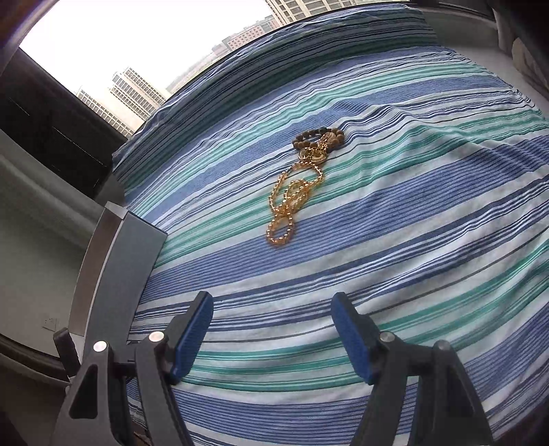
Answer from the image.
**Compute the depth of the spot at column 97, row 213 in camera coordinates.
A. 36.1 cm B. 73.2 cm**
B.

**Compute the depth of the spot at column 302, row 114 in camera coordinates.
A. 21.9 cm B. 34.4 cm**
B.

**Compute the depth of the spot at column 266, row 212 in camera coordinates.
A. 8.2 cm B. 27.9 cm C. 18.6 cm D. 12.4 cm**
B.

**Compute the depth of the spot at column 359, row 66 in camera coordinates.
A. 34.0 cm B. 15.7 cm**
A.

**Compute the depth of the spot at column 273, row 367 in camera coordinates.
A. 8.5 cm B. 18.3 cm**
B.

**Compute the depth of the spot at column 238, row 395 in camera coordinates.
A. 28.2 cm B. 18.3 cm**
B.

